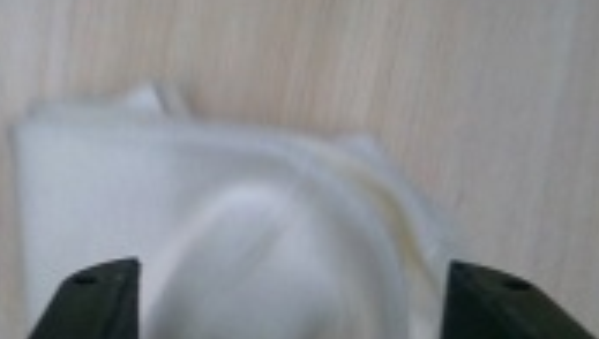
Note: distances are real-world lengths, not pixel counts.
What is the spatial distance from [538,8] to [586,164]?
0.034 metres

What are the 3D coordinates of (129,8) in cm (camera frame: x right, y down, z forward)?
(-3.5, -3.2, 15.4)

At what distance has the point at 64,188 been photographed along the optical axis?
0.135m

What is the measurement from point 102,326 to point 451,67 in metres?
0.110

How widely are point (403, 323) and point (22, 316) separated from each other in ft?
0.246

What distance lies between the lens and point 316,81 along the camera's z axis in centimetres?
15.9

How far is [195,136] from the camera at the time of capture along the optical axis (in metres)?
0.129

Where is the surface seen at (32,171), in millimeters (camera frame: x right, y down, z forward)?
(-51, 0, 141)

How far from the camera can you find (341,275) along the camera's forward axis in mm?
118

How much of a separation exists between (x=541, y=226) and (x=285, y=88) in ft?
0.199

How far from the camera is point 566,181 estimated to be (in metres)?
0.165

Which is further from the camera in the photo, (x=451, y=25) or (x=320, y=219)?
(x=451, y=25)

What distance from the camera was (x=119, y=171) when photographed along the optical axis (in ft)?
0.427

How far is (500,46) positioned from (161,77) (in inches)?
2.79

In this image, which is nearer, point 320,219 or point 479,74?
point 320,219

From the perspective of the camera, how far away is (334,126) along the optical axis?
0.158 meters

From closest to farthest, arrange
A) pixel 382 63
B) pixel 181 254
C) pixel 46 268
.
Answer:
pixel 181 254
pixel 46 268
pixel 382 63

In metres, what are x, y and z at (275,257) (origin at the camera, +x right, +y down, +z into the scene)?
(-0.004, 0.014, 0.118)

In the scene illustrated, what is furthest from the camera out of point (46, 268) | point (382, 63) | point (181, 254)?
point (382, 63)

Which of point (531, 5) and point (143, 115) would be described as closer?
point (143, 115)

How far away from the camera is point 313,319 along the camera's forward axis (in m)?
0.116

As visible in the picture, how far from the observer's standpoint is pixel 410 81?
0.532ft

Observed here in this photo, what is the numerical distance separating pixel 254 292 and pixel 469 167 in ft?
0.212
